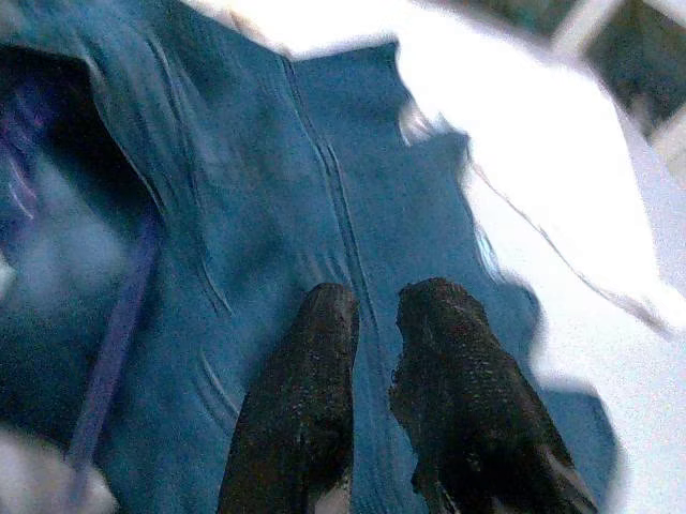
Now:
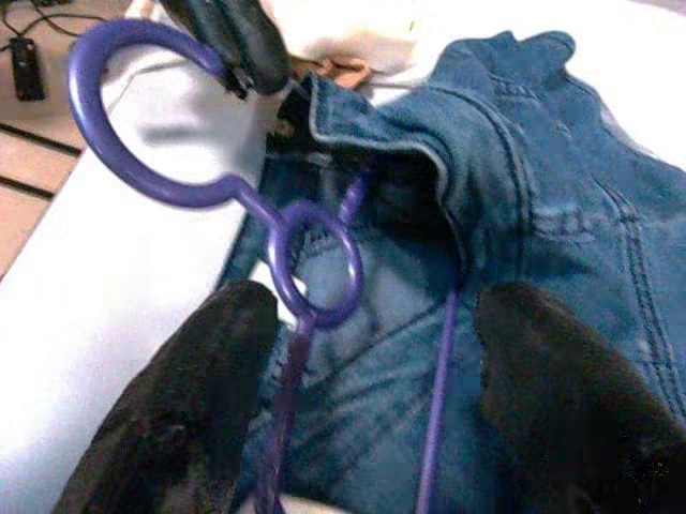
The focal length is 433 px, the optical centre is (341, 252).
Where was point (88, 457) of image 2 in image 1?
on the gripper
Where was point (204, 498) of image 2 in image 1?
on the gripper
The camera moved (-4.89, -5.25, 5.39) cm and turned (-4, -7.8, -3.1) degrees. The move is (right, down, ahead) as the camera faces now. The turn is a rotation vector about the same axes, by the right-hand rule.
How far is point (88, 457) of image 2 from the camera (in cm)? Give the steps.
Match in image 1: it moves with the camera, so can't triangulate
Depth ≈ 5.8 cm
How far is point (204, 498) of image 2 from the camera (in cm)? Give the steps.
Match in image 1: it moves with the camera, so can't triangulate
Depth ≈ 6.2 cm
